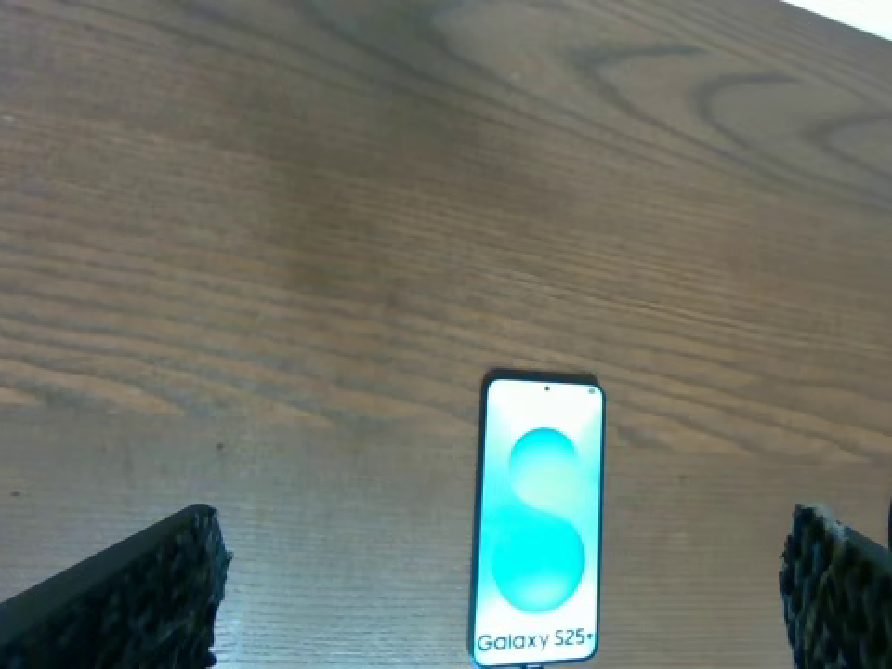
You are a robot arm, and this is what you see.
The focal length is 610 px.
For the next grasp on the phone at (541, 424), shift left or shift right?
right
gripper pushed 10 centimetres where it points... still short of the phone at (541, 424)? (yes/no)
yes
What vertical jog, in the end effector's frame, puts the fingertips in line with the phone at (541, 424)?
12.8 centimetres down
